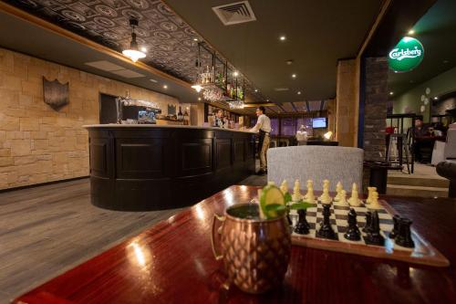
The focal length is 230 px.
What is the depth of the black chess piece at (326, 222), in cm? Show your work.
Edge pixels: (326, 203), (326, 239)
Real span ≈ 9.5 cm
Span in the image = 239 - 203 = 36 px
Distance from the camera = focal length · real span / span in the image = 230 · 9.5 / 36 = 60.7 cm
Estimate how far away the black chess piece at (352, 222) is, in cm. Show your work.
Edge pixels: (351, 207), (353, 241)
Real span ≈ 8.8 cm
Span in the image = √((353 - 351)² + (241 - 207)²) = 34 px
Distance from the camera = focal length · real span / span in the image = 230 · 8.8 / 34 = 59.5 cm
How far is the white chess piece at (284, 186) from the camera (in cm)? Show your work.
Edge pixels: (283, 180), (285, 194)
Real span ≈ 5.6 cm
Span in the image = √((285 - 283)² + (194 - 180)²) = 14 px
Distance from the camera = focal length · real span / span in the image = 230 · 5.6 / 14 = 92.0 cm
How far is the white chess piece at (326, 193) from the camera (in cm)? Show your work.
Edge pixels: (324, 179), (327, 204)
Real span ≈ 9.6 cm
Span in the image = √((327 - 324)² + (204 - 179)²) = 25 px
Distance from the camera = focal length · real span / span in the image = 230 · 9.6 / 25 = 88.3 cm
